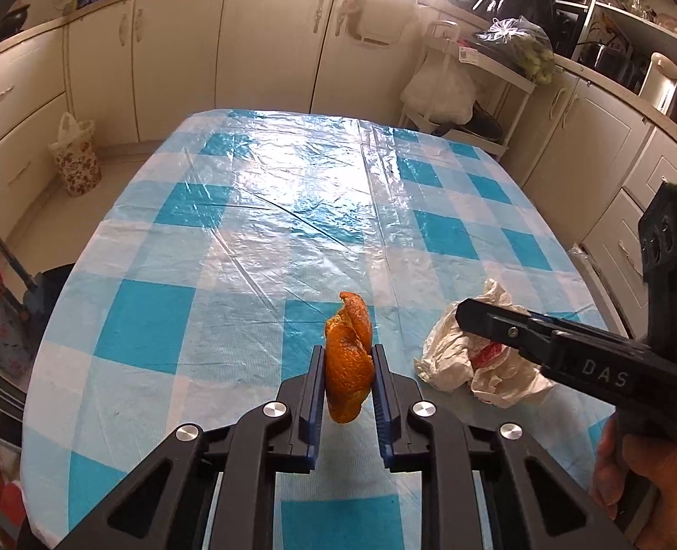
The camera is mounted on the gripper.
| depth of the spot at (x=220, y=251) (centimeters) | 18.5 |
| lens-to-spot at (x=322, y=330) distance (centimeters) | 16.3 |
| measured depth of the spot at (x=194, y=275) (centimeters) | 16.8 |
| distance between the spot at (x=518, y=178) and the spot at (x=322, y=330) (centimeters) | 105.6 |
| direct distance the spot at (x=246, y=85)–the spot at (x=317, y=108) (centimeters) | 28.8 |
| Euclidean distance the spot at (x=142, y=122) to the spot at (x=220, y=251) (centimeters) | 118.9 |
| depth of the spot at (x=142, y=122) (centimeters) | 87.4 |
